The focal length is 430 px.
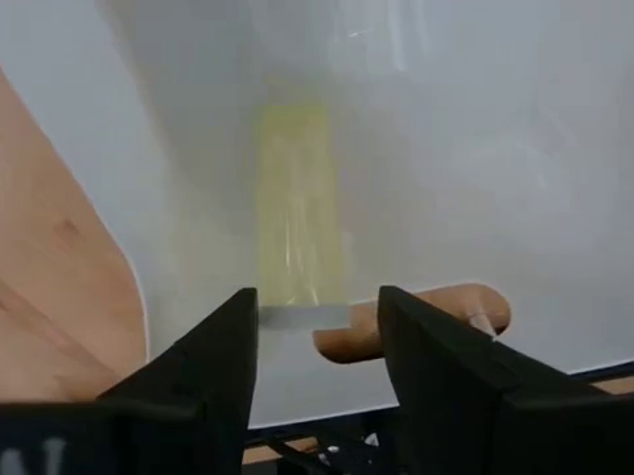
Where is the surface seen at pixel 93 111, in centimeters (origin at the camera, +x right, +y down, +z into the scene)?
(-6.9, -3.9, 12.8)

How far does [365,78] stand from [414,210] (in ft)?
0.182

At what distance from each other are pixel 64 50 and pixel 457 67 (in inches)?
4.51

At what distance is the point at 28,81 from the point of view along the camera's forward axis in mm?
118

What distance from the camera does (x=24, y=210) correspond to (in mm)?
149

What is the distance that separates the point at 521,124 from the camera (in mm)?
150

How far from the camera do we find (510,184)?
0.534 feet

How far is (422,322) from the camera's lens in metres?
0.088

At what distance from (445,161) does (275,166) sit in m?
0.061

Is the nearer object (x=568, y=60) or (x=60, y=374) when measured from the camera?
(x=568, y=60)

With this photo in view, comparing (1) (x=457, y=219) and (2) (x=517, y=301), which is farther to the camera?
(2) (x=517, y=301)

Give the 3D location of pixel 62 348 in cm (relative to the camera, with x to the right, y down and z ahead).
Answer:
(-13.4, 5.9, 21.6)

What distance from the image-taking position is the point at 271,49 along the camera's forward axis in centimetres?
12.3

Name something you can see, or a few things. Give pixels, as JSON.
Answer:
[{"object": "yellow bottle", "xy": [292, 302]}]

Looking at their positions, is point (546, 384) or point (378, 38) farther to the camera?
point (378, 38)

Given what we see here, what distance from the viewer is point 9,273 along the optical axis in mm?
171

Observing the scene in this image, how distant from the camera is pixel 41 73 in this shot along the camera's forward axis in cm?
11.7

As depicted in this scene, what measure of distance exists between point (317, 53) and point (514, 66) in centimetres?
6.2
